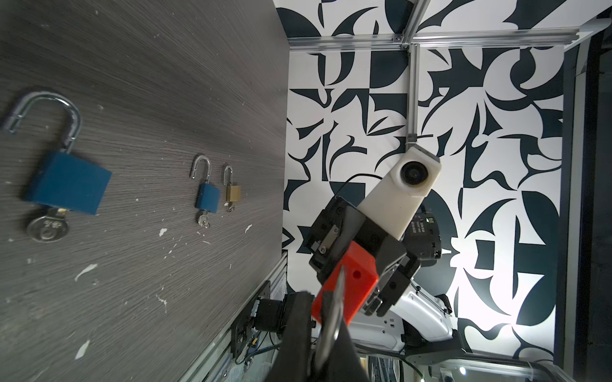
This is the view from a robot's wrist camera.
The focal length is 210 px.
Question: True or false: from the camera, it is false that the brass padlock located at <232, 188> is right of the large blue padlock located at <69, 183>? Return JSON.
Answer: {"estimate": "false"}

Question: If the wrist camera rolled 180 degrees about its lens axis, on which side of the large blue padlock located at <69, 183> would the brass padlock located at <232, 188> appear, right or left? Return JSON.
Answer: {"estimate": "left"}

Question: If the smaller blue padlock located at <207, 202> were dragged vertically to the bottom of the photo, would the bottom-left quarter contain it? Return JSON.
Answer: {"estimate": "yes"}

